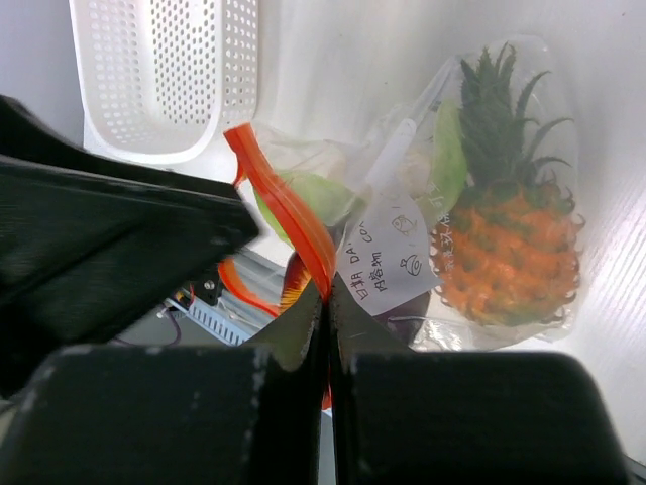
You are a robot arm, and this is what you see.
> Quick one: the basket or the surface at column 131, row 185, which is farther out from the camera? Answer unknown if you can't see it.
Out of the surface at column 131, row 185 and the basket, the one further from the camera is the basket.
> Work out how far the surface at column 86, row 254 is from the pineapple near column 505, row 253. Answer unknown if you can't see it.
Between the surface at column 86, row 254 and the pineapple near column 505, row 253, the distance is 297 millimetres.
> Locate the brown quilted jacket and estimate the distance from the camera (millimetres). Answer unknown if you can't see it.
unknown
